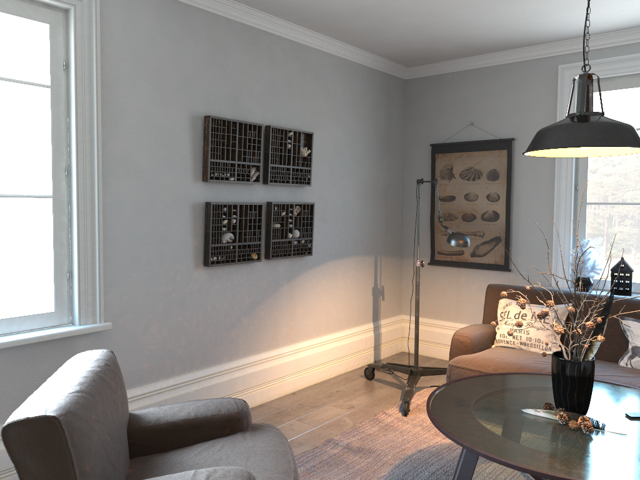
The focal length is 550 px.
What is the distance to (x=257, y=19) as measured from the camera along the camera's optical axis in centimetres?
380

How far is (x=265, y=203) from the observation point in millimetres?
3986

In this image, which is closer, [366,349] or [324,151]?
[324,151]

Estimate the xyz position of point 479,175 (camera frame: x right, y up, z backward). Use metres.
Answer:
(1.41, 0.53, -4.88)

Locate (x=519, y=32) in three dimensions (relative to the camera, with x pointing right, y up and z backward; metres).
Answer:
(1.50, 1.53, -4.16)

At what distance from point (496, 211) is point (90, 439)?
3.87 meters

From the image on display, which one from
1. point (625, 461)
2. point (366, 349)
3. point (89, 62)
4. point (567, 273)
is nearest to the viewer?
point (625, 461)

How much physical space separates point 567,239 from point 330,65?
7.79ft

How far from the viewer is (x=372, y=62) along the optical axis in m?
4.88

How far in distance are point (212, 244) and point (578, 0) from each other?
2801 millimetres

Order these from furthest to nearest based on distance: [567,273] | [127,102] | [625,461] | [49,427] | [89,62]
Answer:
[567,273] → [127,102] → [89,62] → [625,461] → [49,427]

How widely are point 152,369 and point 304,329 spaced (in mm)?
1367

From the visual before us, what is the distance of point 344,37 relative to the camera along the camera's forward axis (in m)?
4.34

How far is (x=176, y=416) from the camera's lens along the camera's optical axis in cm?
237

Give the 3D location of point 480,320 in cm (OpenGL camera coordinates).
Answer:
(144, -76, -497)

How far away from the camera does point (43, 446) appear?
1649 millimetres

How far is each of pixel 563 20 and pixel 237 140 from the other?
2.44m

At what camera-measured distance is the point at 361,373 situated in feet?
15.5

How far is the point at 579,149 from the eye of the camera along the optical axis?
8.64ft

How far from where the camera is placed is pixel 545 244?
4.58 metres

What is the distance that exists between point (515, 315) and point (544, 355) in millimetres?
1453

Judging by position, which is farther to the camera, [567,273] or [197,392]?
[567,273]

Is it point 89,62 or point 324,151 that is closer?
point 89,62
